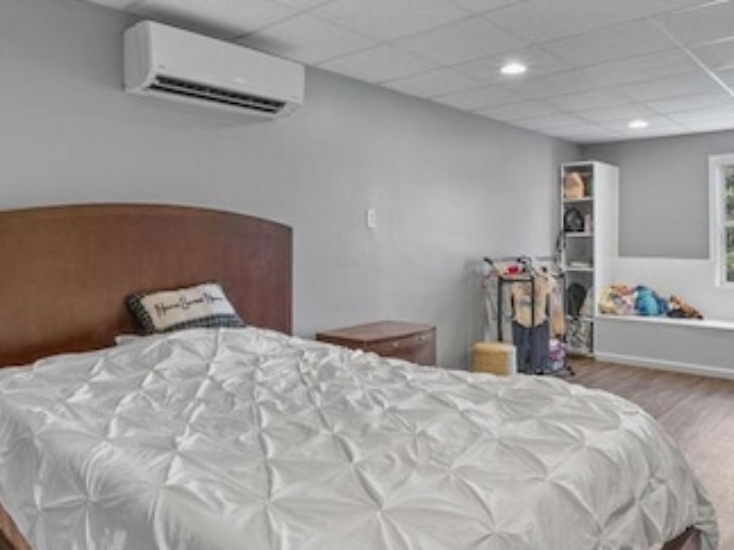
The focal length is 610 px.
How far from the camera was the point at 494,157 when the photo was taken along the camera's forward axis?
220 inches

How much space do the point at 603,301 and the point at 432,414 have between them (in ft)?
17.2

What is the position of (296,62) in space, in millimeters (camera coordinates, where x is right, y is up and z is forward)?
(-428, 1307, 3642)

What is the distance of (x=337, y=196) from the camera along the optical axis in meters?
4.08

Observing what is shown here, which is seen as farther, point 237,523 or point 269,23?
point 269,23

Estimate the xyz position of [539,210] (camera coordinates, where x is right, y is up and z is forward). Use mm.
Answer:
(1817, 696, 6326)

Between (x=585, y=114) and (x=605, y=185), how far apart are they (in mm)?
1551

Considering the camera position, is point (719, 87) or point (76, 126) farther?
point (719, 87)

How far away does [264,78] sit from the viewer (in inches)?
127

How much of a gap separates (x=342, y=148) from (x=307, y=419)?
8.56 ft

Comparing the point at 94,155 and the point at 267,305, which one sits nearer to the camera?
the point at 94,155

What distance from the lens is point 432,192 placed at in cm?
491

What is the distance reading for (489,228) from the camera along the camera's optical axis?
5.58 m

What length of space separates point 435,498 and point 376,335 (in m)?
2.54

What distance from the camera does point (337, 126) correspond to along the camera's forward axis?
4054 millimetres

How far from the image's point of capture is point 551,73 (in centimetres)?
399

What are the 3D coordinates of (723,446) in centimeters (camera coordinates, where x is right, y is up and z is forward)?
(226, -107, 389)

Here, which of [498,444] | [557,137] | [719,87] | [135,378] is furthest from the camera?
[557,137]

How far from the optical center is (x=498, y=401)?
6.66ft

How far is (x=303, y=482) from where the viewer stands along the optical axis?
136 centimetres

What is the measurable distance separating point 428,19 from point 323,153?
1226 millimetres

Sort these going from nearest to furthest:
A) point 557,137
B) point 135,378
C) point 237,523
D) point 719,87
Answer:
point 237,523 → point 135,378 → point 719,87 → point 557,137

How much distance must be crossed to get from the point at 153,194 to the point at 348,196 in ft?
4.73
